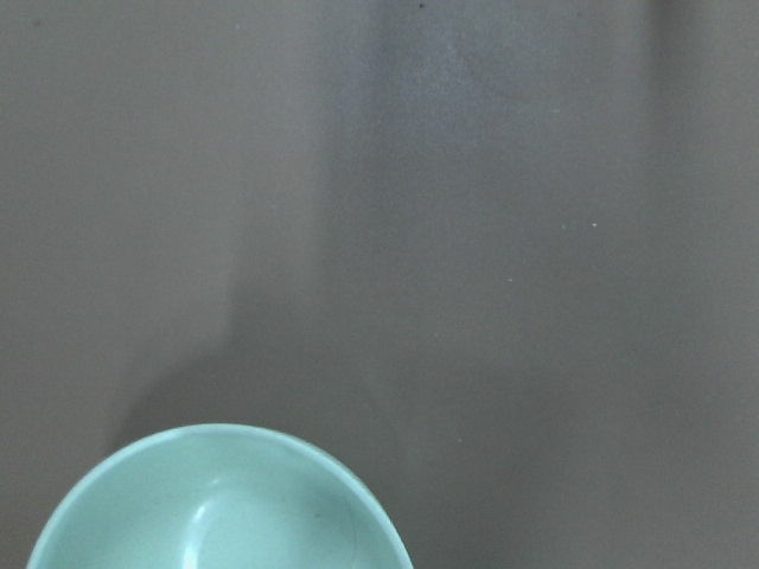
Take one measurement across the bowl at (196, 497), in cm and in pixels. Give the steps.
True size ≈ 10.7 cm
Edges: (67, 496), (372, 496)
Size in the image = 372 - 67 = 305 px
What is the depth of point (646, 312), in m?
0.232
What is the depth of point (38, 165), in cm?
25.5
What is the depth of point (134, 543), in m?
0.216
